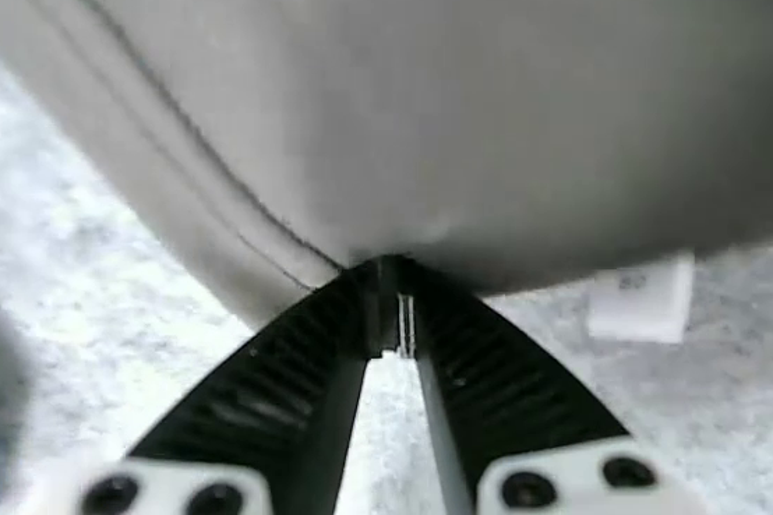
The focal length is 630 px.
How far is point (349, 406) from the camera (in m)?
0.139
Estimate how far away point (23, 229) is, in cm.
12.3
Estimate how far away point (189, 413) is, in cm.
11.4
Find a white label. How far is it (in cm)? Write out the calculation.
Position in the image: (641, 299)
Endpoints: (584, 311), (691, 297)
Size in the image = sqrt((691 - 584)**2 + (311 - 297)**2) = 108 px
Physical size ~ 2.3 cm
Depth = focal length * physical size / size in the image = 630 * 2.3 / 108 = 13.4 cm
